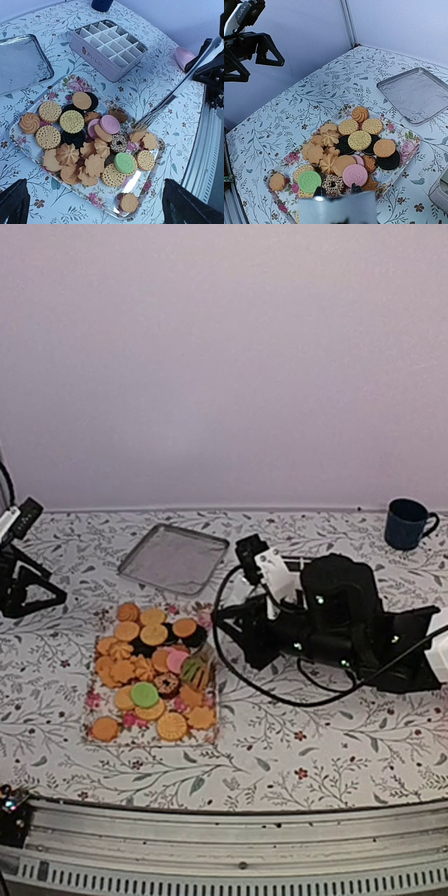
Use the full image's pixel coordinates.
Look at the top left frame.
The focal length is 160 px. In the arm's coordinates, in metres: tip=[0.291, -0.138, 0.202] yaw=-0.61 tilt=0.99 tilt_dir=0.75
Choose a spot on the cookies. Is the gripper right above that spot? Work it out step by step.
Cookies: at (87, 150)
Spot straight below the gripper: (62, 190)
Offset right in the picture ≈ 0.041 m
Offset up in the picture ≈ 0.075 m
Picture right, in the arm's axes = (cos(yaw), sin(yaw)) = (cos(-0.61), sin(-0.61)) = (0.820, -0.573)
Picture up, in the arm's axes = (-sin(yaw), cos(yaw)) = (0.573, 0.820)
Move = offset right × picture right + offset up × picture up = 0.041 × (0.820, -0.573) + 0.075 × (0.573, 0.820) = (0.077, 0.038) m
Target = tip + move = (0.291, -0.138) + (0.077, 0.038) = (0.368, -0.100) m
Distance to move = √(0.077² + 0.038²) = 0.086 m
Lined up (within 0.02 m)? 0.086 ≥ 0.02, so no
